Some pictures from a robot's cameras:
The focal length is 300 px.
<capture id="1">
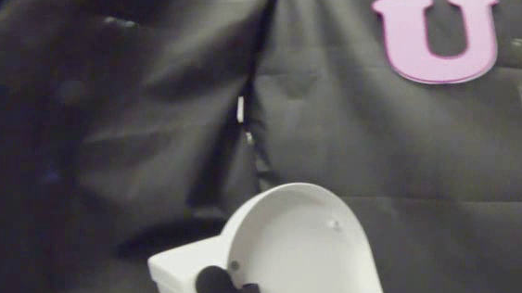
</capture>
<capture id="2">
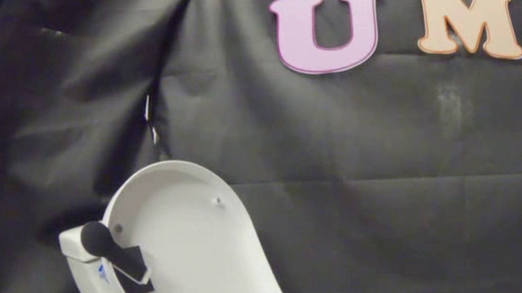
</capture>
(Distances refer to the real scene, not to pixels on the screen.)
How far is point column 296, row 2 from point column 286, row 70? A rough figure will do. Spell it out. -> Twenty-five centimetres
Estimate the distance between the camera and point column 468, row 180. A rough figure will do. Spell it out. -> Sixty-one centimetres
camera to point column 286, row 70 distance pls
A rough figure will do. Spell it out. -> Eighty centimetres
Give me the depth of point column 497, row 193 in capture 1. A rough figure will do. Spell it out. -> Fifty-one centimetres
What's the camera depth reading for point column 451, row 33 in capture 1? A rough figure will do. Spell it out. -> Fifty-nine centimetres
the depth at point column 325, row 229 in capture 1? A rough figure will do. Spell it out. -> Forty-nine centimetres
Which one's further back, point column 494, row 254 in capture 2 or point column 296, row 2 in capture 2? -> Point column 296, row 2 in capture 2
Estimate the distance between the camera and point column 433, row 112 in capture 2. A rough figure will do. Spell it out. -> Sixty-six centimetres
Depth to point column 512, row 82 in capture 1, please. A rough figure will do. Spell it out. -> Fifty-one centimetres
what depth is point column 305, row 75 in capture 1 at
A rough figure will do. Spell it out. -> Eighty centimetres
